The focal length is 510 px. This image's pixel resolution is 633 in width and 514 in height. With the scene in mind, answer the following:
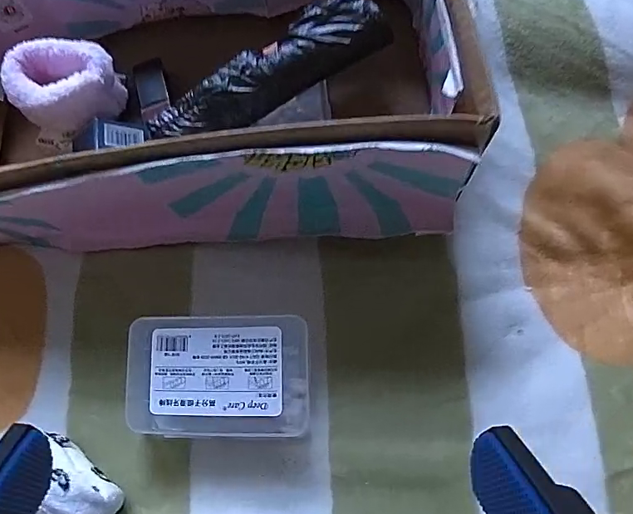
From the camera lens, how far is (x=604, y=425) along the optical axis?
22.5 cm

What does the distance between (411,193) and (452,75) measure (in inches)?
2.38

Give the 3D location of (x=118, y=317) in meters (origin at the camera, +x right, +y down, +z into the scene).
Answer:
(-0.110, 0.033, 0.267)

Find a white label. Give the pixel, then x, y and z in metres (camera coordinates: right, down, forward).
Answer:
(220, 376), at (-0.043, 0.054, 0.224)

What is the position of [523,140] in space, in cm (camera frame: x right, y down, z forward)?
(13.1, -7.3, 29.6)

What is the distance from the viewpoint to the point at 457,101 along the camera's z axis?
0.219 metres

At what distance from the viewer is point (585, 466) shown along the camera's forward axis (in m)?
0.217

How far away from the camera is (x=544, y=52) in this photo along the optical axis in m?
0.298

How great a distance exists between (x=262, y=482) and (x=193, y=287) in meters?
0.111

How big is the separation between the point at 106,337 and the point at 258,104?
153 mm

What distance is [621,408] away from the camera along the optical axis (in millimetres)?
228

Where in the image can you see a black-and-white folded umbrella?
(281, 68)

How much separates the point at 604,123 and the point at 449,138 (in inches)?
6.91

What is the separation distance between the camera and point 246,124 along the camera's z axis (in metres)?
0.269

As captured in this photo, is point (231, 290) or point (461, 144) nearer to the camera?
point (461, 144)

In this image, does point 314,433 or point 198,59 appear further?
point 198,59

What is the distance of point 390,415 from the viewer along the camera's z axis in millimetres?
244

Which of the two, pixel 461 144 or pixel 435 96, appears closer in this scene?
pixel 461 144

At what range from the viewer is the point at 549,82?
0.301 metres
